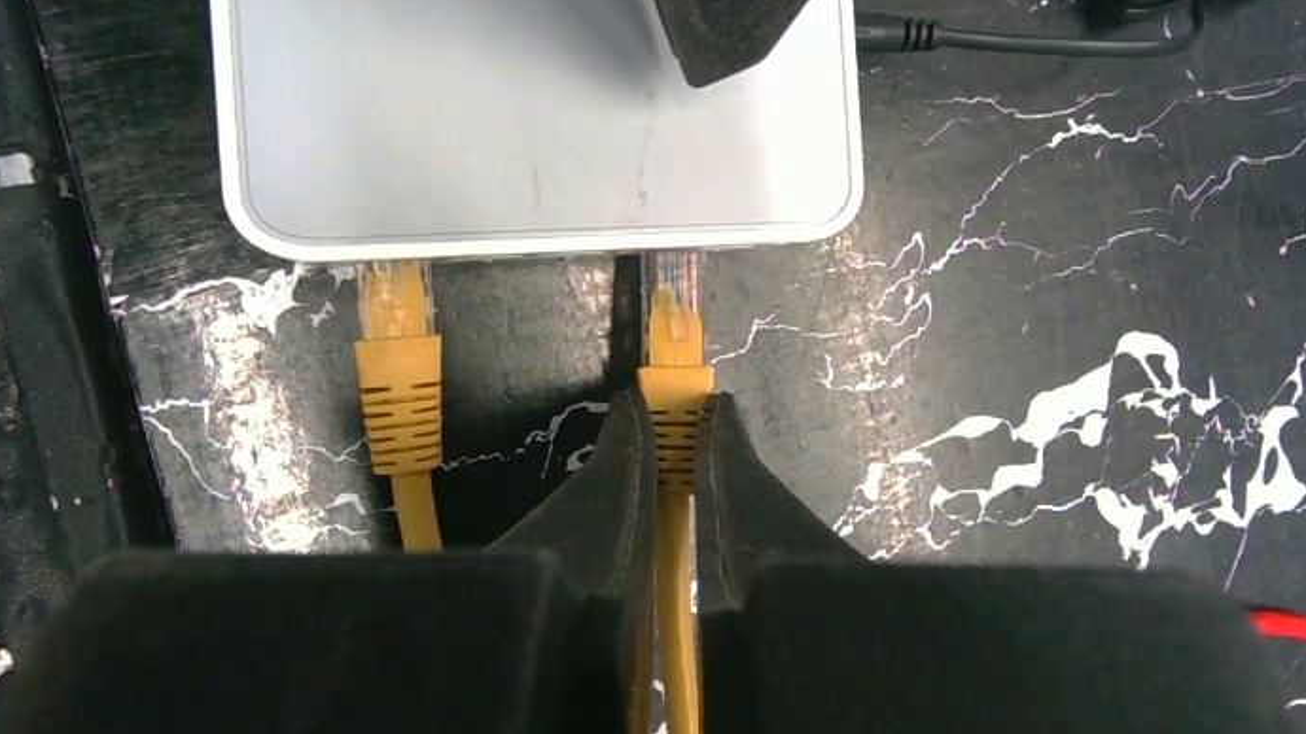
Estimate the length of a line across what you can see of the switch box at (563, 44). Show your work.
Physical span ~ 10.2 cm
Endpoints: (213, 53), (855, 37)
Apparent span = sqrt((855 - 213)**2 + (53 - 37)**2) = 642 px
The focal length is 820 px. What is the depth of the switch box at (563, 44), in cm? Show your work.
Depth = focal length * physical span / apparent span = 820 * 10.2 / 642 = 13.0 cm
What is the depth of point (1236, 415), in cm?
20.6
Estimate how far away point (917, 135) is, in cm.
17.7
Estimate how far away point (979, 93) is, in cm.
18.2
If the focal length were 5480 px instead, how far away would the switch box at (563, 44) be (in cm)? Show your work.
Depth = focal length * physical span / apparent span = 5480 * 10.2 / 642 = 87.1 cm
